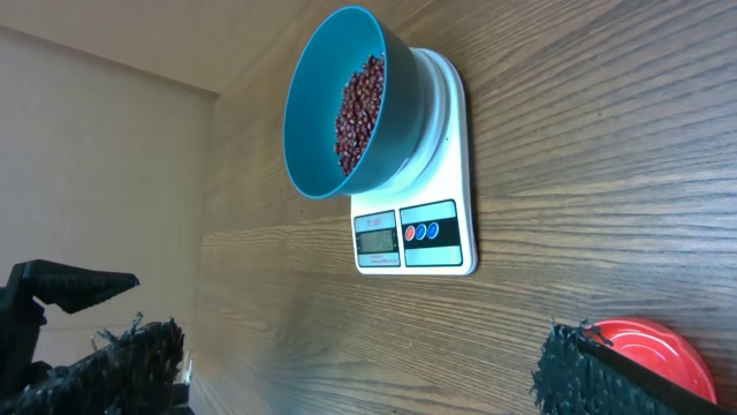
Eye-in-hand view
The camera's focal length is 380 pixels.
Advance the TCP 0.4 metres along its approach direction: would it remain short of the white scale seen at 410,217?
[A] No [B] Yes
A
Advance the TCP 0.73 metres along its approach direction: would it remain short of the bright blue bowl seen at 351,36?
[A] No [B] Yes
A
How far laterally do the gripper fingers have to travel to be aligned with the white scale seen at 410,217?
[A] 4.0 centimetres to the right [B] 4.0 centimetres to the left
A
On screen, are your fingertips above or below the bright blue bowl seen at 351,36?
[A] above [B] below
B
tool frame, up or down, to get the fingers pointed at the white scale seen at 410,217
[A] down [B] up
A
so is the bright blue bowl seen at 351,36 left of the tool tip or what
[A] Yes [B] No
A
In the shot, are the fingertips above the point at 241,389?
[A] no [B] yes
B
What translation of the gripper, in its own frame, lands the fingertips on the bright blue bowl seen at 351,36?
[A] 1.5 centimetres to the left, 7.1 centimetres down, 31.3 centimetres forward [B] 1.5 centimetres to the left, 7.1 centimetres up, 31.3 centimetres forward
B
